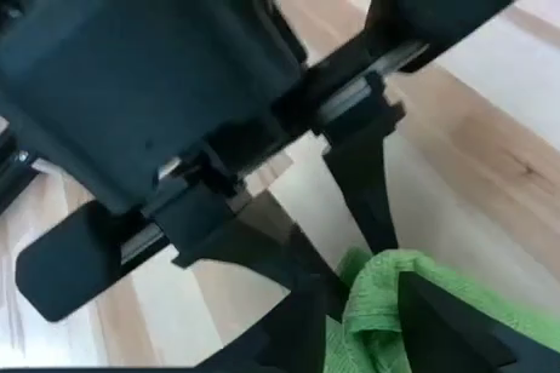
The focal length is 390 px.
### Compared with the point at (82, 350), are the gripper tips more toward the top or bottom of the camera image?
The gripper tips are nearer the top of the camera image than the point at (82, 350).

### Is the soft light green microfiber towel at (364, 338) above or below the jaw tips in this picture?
In the picture, the soft light green microfiber towel at (364, 338) is below the jaw tips.

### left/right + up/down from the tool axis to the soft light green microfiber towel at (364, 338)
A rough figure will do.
Just 0 in right and 1 in down.

